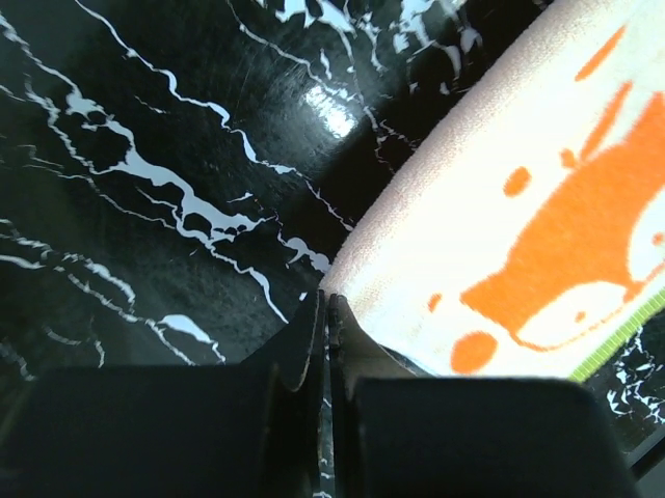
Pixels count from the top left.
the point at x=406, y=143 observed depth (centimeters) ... 19.8
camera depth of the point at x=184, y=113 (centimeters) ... 16.9
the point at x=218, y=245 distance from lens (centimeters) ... 19.3
